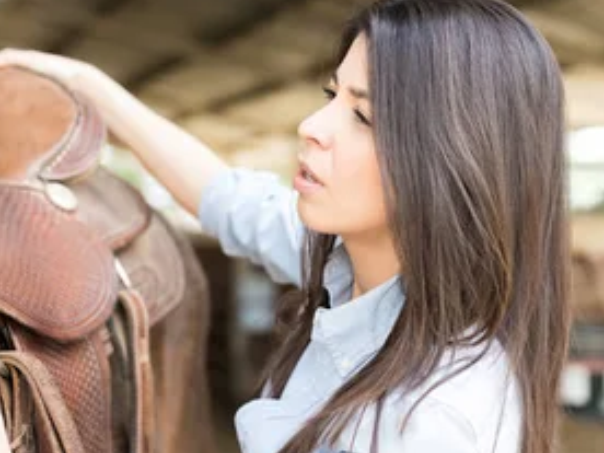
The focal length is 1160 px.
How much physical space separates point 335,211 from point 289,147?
13.8m

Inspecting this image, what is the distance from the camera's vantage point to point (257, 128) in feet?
52.9

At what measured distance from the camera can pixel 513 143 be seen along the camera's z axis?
1.03 metres

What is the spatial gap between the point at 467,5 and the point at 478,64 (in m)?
0.06

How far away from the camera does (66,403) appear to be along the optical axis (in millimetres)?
1258

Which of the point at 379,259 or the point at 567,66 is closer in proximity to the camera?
the point at 379,259

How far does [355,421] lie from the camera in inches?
39.0

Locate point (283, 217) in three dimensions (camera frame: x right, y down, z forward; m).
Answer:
(-0.02, -0.01, 1.51)

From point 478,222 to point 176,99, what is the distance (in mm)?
16044

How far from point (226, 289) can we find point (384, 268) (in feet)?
24.0

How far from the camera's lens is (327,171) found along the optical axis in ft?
3.49

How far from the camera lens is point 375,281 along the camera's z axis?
116 centimetres

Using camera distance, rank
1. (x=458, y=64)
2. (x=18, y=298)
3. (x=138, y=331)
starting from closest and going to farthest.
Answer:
(x=458, y=64)
(x=18, y=298)
(x=138, y=331)

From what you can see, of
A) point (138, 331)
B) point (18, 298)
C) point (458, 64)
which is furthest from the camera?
point (138, 331)

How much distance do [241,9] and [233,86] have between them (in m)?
3.37

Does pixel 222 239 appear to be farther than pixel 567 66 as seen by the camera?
No

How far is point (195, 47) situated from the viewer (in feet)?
43.1

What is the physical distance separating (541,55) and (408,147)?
0.16 m

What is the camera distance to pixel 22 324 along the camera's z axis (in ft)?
4.07

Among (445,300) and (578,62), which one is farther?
(578,62)

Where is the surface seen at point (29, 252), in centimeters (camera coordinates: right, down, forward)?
(-31, 3, 134)

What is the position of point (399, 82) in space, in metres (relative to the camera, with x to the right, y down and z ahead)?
(0.09, -0.13, 1.02)

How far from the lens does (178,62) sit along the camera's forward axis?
46.8 feet
